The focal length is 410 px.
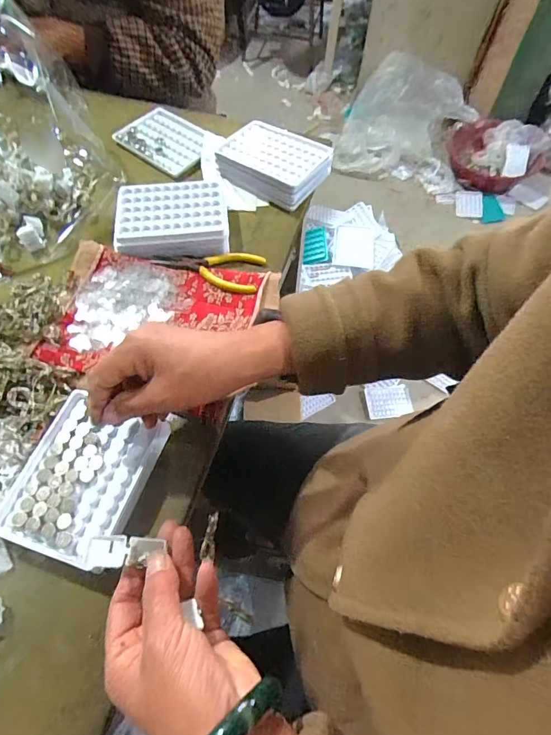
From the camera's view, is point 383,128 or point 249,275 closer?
point 249,275

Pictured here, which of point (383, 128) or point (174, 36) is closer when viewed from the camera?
point (174, 36)

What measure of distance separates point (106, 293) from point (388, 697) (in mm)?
409

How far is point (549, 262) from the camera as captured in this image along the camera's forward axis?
23.6cm

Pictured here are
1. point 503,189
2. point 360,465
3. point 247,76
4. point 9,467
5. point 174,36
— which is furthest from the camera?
point 247,76

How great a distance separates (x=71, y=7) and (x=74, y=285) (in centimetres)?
57.9

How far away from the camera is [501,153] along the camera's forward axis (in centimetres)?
157.9

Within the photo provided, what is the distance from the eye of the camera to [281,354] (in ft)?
0.982

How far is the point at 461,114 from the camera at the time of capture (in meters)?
1.638

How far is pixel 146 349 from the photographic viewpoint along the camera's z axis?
29.1 centimetres

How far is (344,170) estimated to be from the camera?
161.4 cm

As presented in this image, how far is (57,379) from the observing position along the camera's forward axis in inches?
15.56

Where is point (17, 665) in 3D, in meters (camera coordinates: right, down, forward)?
(-0.188, 0.217, 0.295)

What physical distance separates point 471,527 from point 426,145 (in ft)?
6.002

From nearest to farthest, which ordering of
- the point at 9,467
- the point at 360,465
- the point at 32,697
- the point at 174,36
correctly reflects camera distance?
the point at 32,697 → the point at 9,467 → the point at 360,465 → the point at 174,36

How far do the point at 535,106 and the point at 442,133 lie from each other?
1.058 ft

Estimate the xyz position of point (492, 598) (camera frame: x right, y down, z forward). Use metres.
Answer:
(0.088, 0.094, 0.165)

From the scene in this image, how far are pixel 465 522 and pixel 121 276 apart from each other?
1.320ft

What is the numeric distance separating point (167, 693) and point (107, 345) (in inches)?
11.53

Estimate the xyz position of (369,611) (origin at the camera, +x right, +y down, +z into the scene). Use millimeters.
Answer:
(45, 118, 197)

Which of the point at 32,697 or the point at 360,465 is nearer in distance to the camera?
the point at 32,697

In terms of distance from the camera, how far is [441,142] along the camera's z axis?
1637mm

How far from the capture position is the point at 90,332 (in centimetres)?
41.1
